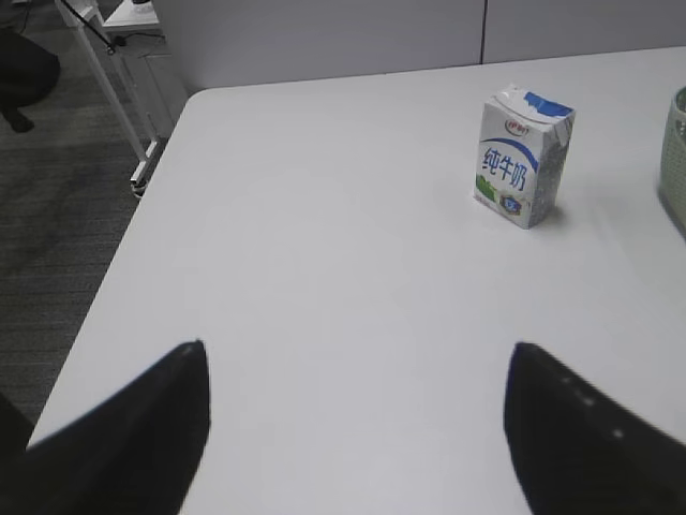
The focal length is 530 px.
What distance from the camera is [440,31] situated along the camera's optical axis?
28.67 inches

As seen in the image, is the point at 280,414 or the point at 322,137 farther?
the point at 322,137

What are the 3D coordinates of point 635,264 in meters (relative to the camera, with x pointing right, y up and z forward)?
(0.258, -0.022, 0.471)

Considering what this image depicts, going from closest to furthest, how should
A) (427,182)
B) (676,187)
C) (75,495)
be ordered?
(75,495) < (676,187) < (427,182)

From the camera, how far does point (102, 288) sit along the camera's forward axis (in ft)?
1.686

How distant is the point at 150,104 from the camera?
1.809m

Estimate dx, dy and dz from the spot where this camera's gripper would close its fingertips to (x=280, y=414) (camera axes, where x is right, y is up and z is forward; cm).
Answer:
(-5.0, -10.1, 28.2)

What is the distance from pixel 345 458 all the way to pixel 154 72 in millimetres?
1626

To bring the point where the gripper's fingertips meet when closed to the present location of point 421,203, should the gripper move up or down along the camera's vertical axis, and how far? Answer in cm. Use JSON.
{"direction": "up", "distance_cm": 7.0}

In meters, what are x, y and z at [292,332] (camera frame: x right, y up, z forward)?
(-0.044, -0.079, 0.455)

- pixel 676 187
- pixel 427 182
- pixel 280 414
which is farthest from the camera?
pixel 427 182

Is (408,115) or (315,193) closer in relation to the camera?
(315,193)

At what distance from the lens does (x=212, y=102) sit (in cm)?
73.7

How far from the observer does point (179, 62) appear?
768 millimetres

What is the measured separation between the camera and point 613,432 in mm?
81

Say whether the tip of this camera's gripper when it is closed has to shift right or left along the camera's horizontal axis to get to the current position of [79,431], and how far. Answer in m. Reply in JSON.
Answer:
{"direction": "left", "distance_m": 0.043}

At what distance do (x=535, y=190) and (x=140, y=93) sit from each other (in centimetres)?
161.4

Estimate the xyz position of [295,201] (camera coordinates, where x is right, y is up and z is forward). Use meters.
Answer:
(-0.052, 0.042, 0.575)

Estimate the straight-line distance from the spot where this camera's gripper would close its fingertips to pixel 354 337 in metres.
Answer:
0.328

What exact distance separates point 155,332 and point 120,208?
4.741ft

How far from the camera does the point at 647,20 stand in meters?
0.711

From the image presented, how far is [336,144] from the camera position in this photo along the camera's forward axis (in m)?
0.640

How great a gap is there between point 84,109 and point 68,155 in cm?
31.0

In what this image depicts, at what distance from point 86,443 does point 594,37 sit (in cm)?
81.3

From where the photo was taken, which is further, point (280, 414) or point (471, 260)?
point (471, 260)

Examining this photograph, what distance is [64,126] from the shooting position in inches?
85.01

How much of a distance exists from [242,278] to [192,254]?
2.62 inches
